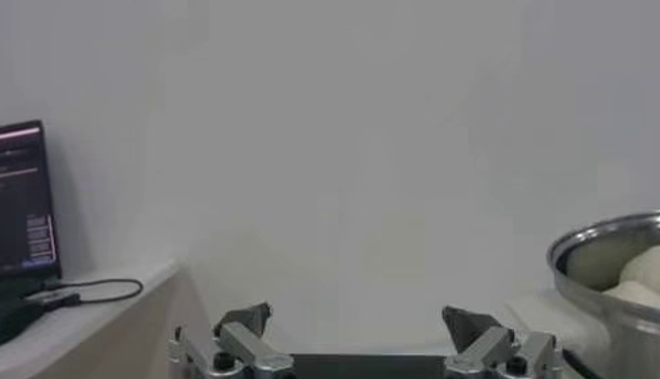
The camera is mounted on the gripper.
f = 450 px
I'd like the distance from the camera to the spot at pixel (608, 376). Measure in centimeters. approx. 30cm
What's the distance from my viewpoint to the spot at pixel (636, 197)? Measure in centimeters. approx. 65cm
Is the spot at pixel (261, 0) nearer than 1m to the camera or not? yes
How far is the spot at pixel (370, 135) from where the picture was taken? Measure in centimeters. approx. 68cm
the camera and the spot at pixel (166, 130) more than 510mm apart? yes
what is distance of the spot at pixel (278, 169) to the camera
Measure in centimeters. approx. 71cm
